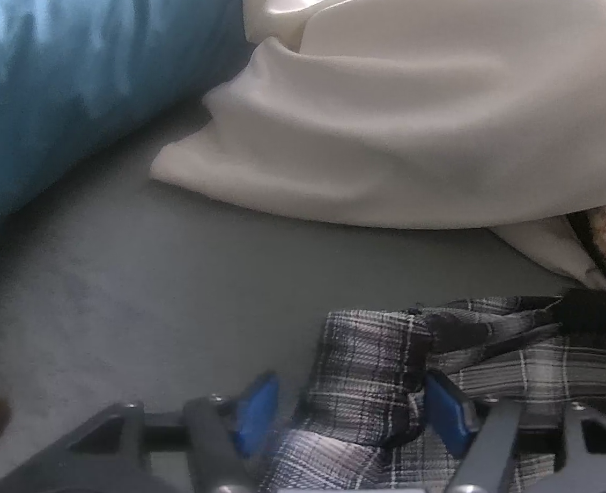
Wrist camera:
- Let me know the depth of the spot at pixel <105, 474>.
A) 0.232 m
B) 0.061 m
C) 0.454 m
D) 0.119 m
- B)
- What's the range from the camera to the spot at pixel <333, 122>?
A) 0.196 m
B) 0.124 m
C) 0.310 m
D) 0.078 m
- A)
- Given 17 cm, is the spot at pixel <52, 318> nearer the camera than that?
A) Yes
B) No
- B)
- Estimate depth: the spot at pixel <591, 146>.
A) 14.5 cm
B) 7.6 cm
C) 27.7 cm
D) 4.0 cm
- A)
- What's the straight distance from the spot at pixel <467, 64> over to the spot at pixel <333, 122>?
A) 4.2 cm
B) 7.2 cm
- B)
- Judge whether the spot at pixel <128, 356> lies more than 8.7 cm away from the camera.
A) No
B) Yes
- B)
